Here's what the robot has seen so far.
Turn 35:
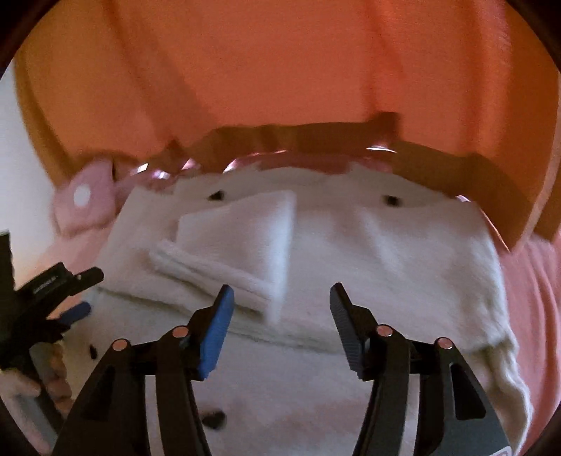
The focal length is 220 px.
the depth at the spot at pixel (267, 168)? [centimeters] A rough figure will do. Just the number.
31

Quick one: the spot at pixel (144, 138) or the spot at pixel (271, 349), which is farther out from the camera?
spot at pixel (144, 138)

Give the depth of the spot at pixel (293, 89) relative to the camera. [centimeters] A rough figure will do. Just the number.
20

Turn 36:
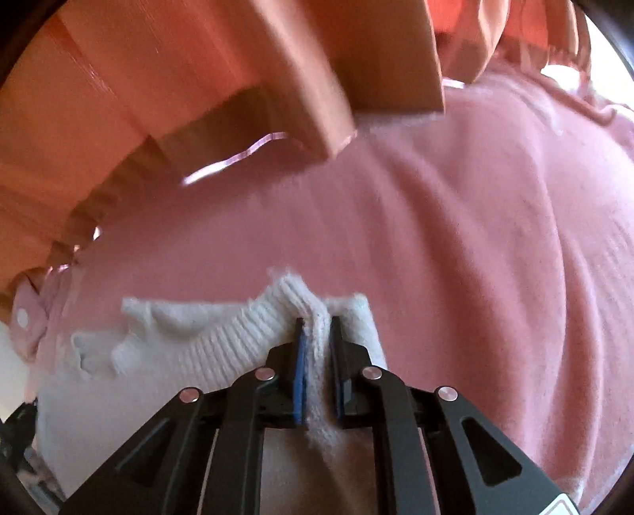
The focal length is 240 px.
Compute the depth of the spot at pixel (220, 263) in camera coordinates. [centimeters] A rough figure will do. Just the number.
19

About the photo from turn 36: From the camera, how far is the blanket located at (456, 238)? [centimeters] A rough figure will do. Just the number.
14

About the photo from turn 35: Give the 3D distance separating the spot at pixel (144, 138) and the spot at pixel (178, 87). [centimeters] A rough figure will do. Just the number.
11

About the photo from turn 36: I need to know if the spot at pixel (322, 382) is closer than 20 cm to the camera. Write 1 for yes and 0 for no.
1

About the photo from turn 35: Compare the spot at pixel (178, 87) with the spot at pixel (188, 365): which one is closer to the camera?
spot at pixel (188, 365)

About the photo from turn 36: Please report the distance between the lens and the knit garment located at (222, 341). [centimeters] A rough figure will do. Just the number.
14

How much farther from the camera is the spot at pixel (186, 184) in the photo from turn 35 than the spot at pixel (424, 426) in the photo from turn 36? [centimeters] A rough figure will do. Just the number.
28

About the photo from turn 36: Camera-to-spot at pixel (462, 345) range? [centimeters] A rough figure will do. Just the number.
11

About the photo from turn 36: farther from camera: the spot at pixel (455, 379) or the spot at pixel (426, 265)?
spot at pixel (426, 265)

